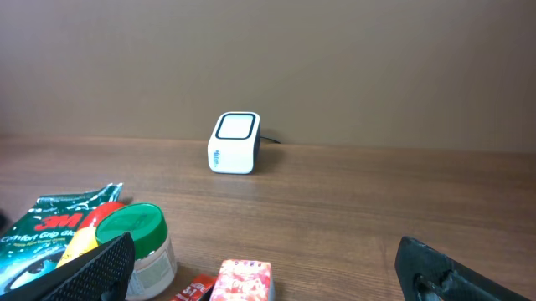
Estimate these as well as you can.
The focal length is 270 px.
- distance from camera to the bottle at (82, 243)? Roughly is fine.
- 29 centimetres
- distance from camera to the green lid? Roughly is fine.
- 28 centimetres
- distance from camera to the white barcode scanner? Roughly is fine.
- 52 centimetres
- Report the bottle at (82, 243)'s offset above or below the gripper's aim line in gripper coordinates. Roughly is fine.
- Down by 14 centimetres
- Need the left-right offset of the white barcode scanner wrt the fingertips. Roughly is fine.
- Left by 6 centimetres
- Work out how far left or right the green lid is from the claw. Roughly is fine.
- Left by 13 centimetres
